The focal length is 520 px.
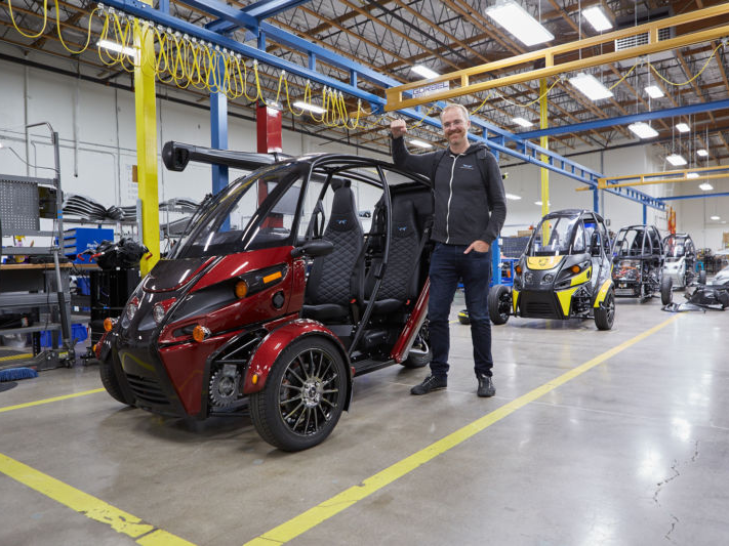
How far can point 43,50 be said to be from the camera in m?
12.8

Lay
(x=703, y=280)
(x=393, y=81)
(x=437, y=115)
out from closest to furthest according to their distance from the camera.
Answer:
1. (x=393, y=81)
2. (x=703, y=280)
3. (x=437, y=115)

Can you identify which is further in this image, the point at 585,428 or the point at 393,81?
the point at 393,81

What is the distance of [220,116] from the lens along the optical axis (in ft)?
20.2

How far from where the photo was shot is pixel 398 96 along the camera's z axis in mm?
9655

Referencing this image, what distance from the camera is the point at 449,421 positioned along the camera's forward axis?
321 centimetres

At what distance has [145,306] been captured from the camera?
9.12ft

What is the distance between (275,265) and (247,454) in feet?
3.35

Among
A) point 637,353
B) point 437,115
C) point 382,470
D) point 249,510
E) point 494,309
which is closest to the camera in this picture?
point 249,510

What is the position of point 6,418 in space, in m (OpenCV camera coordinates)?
(-2.41, 0.98, 3.49)

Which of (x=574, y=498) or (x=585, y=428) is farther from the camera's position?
(x=585, y=428)

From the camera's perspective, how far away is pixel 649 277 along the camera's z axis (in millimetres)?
11228

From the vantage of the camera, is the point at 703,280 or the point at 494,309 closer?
the point at 494,309

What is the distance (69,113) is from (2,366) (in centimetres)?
1096

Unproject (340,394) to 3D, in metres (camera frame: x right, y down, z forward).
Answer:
(-0.13, 0.70, 2.96)

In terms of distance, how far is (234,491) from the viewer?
90.2 inches

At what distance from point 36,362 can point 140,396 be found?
3150 millimetres

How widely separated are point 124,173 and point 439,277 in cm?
1407

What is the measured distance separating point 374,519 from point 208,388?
1099 millimetres

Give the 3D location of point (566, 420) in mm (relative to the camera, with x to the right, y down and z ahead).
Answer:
(1254, 916, 3208)

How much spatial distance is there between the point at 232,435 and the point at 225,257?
1.06m

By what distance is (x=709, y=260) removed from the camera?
24.4 metres

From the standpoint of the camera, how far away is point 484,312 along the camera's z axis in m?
3.75
